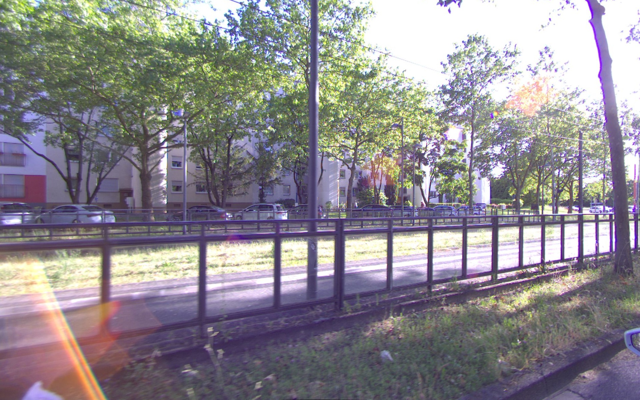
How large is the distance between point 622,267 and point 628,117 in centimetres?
3798

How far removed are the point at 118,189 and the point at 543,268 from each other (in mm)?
38715

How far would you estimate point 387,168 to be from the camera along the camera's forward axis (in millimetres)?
48381

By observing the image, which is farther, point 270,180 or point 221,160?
point 270,180

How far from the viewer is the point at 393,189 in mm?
54194

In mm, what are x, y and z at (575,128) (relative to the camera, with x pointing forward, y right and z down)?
(37194, 28629, -8102)

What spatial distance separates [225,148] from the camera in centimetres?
3797

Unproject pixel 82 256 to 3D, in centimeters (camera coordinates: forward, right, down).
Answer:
(848, -619, 133)

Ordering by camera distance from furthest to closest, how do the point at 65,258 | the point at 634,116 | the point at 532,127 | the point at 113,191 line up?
the point at 634,116
the point at 113,191
the point at 532,127
the point at 65,258

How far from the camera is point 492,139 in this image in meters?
36.9

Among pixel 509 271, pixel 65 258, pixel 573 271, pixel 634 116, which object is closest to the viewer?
pixel 509 271

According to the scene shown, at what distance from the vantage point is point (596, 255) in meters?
7.06

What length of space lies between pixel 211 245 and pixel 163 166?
88.4 feet

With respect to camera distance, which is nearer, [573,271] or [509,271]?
[509,271]

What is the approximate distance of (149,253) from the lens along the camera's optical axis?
911 cm

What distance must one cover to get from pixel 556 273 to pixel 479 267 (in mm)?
1599

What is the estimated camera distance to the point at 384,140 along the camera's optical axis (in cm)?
3947

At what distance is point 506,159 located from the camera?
42.5m

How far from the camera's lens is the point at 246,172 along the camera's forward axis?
142 feet

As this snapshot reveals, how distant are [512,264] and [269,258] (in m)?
5.37

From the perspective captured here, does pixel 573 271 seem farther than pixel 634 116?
No

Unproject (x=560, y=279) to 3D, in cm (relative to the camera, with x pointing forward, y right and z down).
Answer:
(531, 385, 120)

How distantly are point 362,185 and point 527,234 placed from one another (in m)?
41.4
